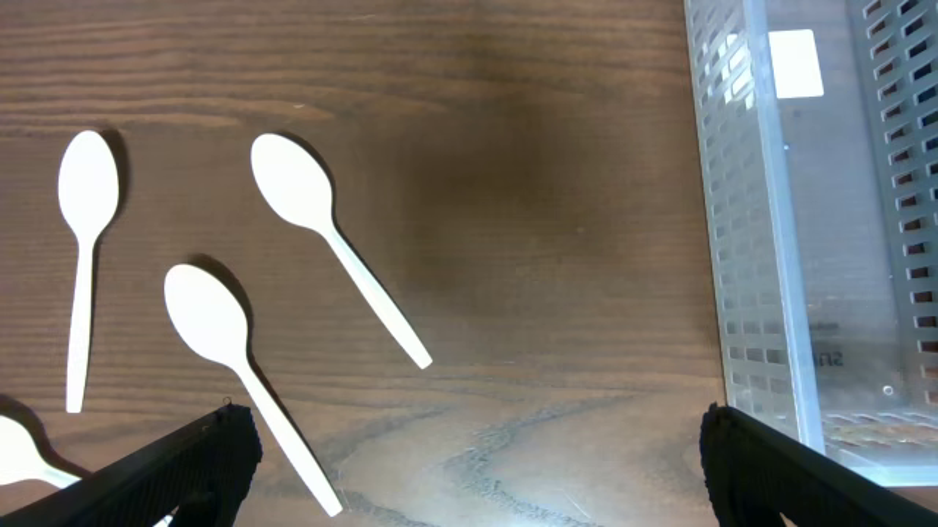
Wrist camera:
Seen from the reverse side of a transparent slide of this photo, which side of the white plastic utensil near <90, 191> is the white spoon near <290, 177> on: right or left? left
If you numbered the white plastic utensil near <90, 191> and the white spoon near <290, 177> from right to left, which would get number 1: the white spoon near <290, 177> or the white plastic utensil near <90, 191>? the white spoon
